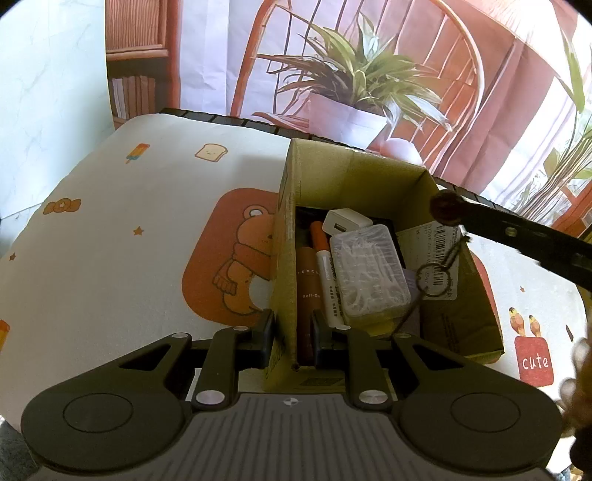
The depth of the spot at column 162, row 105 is 18.3 in.
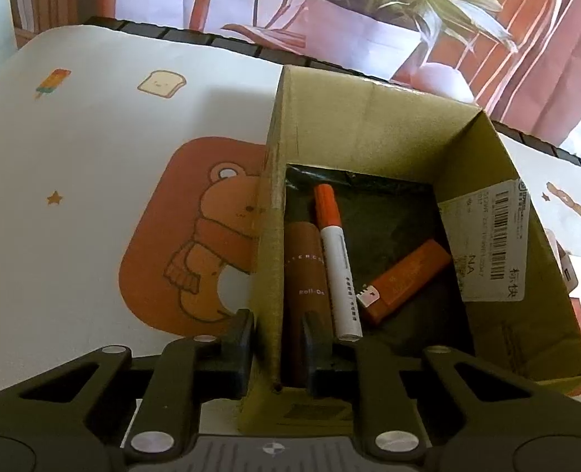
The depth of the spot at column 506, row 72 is 17.7 in.
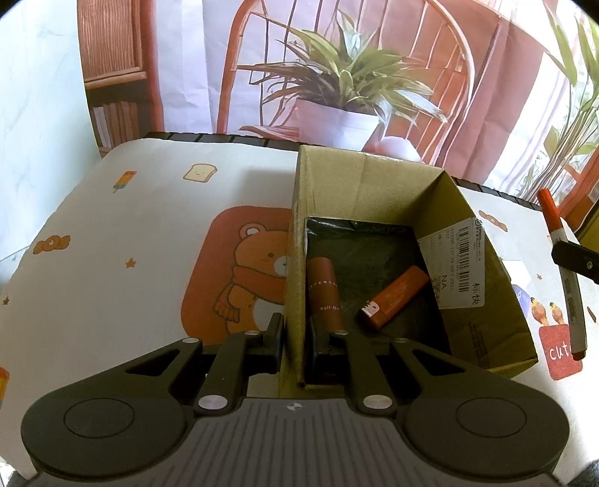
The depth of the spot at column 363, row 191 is 10.6 in.
